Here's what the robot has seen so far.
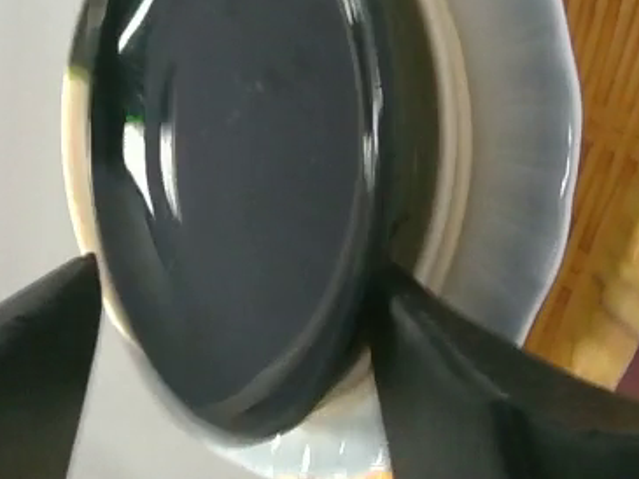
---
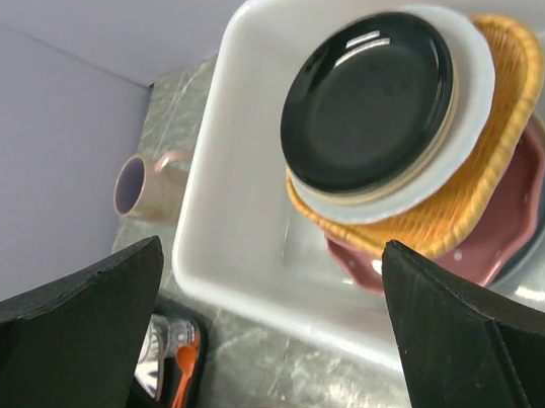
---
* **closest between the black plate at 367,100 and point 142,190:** the black plate at 367,100
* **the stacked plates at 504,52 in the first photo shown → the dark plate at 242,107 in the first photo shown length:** 5.8 centimeters
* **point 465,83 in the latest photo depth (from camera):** 25.8 centimeters
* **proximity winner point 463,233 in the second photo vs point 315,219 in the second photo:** point 463,233 in the second photo
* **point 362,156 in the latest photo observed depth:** 29.3 centimeters
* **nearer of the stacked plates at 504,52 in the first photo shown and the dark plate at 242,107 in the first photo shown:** the stacked plates
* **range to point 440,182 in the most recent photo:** 25.3 centimeters
